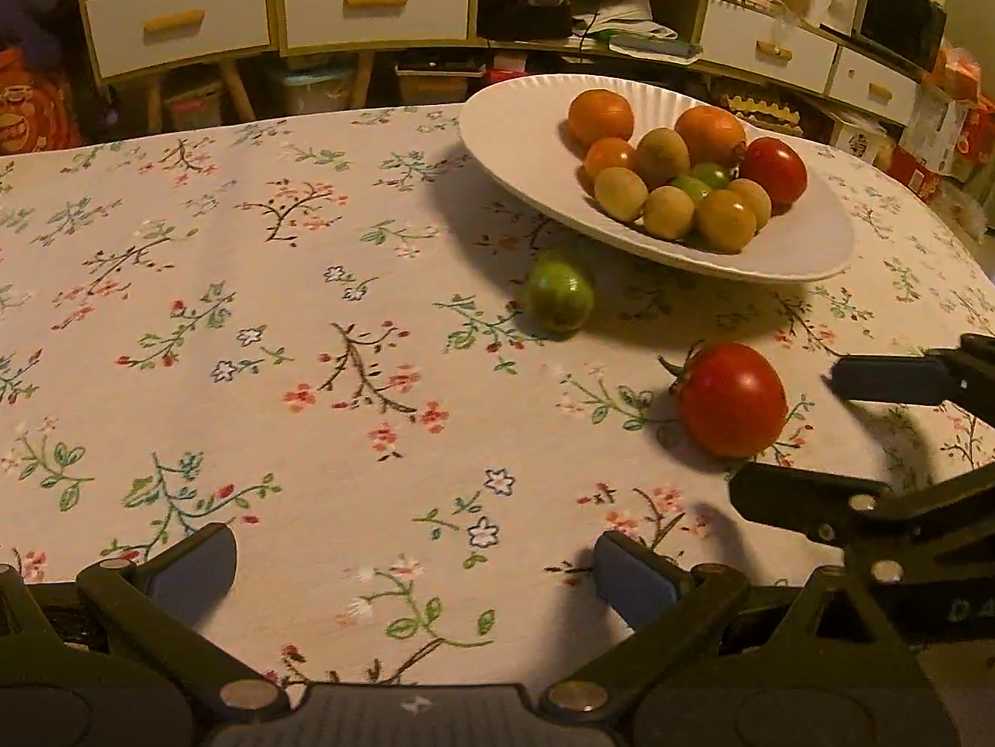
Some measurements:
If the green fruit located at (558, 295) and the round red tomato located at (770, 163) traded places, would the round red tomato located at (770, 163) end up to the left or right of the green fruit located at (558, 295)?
Left.
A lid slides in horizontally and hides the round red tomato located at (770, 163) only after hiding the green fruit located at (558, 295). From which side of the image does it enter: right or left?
Left.
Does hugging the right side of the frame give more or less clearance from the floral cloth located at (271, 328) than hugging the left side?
More.
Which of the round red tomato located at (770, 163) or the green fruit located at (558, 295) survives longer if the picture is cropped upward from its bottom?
The round red tomato.
